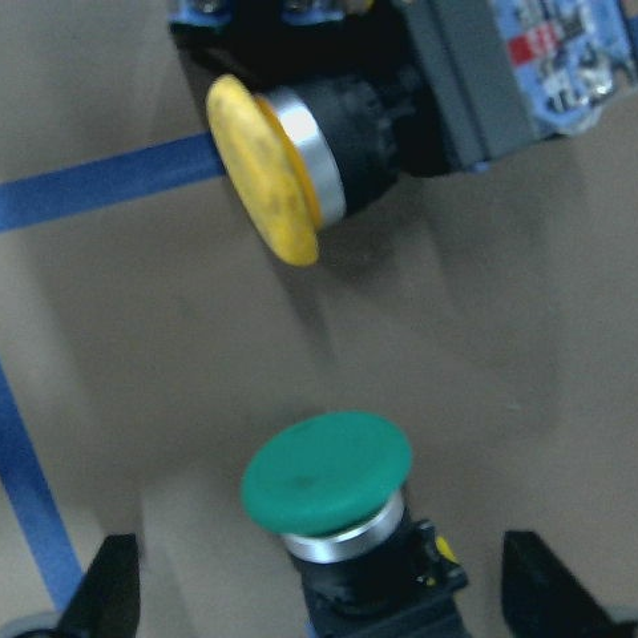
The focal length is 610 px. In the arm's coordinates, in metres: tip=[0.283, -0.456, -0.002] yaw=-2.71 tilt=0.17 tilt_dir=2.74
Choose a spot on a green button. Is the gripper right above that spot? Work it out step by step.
Green button: pixel (332, 468)
Spot straight below the gripper: (323, 542)
Gap right in the picture ≈ -0.003 m
Gap up in the picture ≈ 0.034 m
Picture right, in the arm's axes = (cos(yaw), sin(yaw)) = (cos(-2.71), sin(-2.71)) = (-0.908, -0.418)
Picture up, in the arm's axes = (-sin(yaw), cos(yaw)) = (0.418, -0.908)
Move = gap right · picture right + gap up · picture up = -0.003 · (-0.908, -0.418) + 0.034 · (0.418, -0.908) = (0.017, -0.030) m
Goal = tip + move = (0.283, -0.456) + (0.017, -0.030) = (0.300, -0.486) m
Length of the move = √(0.017² + (-0.030)²) = 0.034 m
Lined up (within 0.02 m)? 0.034 ≥ 0.02, so no
